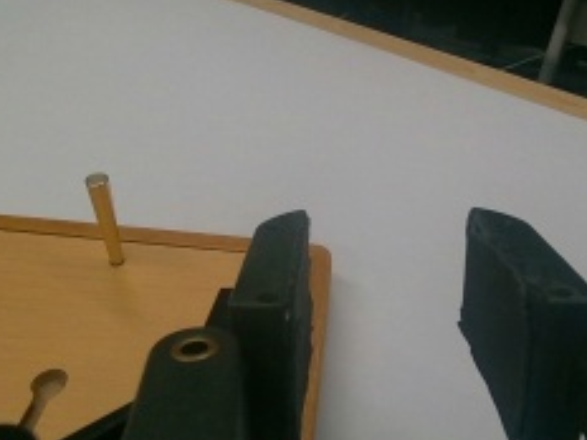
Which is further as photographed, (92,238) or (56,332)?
(92,238)

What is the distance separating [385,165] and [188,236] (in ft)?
0.461

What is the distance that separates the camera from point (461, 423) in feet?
0.665

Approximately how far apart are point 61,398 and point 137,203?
130mm

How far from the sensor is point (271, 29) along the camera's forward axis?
1.549 feet

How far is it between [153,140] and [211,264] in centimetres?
13.9

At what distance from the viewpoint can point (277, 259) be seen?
0.086 metres

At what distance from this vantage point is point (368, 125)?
36.1 cm

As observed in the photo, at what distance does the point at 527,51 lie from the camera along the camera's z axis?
191.3 cm

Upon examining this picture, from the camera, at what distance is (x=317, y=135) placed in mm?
349

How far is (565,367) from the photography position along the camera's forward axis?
0.230ft

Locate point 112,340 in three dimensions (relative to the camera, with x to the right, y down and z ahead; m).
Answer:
(-0.062, 0.041, 0.196)

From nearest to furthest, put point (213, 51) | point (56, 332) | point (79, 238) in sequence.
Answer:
point (56, 332)
point (79, 238)
point (213, 51)

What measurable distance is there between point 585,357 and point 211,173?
0.262 m

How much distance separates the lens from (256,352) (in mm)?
74

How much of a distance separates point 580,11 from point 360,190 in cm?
151.2

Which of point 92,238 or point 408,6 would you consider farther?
point 408,6

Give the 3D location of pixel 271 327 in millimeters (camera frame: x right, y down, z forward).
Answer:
(-3, 14, 73)

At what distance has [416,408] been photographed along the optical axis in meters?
0.208

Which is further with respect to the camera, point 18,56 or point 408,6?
point 408,6

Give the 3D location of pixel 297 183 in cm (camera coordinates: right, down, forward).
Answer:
(0.3, -2.1, 31.0)

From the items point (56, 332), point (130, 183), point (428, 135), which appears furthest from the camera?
point (428, 135)

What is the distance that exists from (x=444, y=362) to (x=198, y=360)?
0.178m
